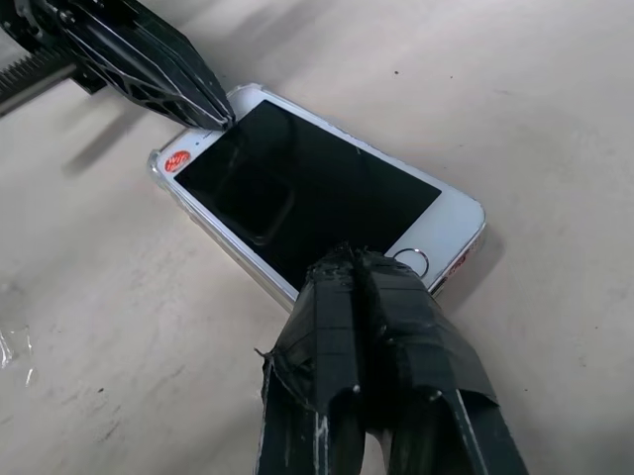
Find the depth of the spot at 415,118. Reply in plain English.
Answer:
Depth: 143 mm.
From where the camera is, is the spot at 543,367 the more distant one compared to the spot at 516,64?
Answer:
no
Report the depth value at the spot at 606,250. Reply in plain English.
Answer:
Maybe 110 mm.
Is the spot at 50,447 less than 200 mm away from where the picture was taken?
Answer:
yes
